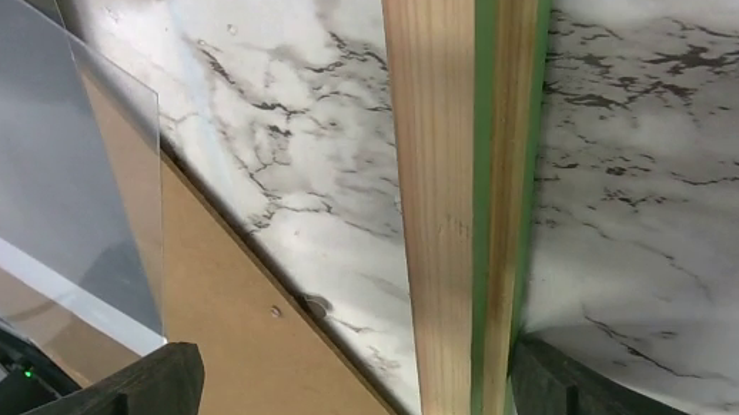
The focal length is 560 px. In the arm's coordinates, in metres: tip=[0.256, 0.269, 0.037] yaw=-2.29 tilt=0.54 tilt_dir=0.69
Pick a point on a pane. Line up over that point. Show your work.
Pane: at (43, 214)
Spot straight below the gripper: (398, 296)
Gap right in the picture ≈ -0.173 m
Gap up in the picture ≈ -0.032 m, after correcting for the viewing angle (in raw pixels, the point is above the landing spot)
Picture right, in the arm's axes = (cos(yaw), sin(yaw)) = (cos(-2.29), sin(-2.29)) = (-0.659, -0.752)
Picture up, in the arm's axes = (-sin(yaw), cos(yaw)) = (0.752, -0.659)
Move = gap right × picture right + gap up × picture up = -0.173 × (-0.659, -0.752) + (-0.032) × (0.752, -0.659) = (0.090, 0.151) m
Goal = tip + move = (0.256, 0.269) + (0.090, 0.151) = (0.346, 0.420) m
Distance to move = √(0.090² + 0.151²) = 0.176 m
Lined up already (within 0.02 m)? 0.176 ≥ 0.02, so no
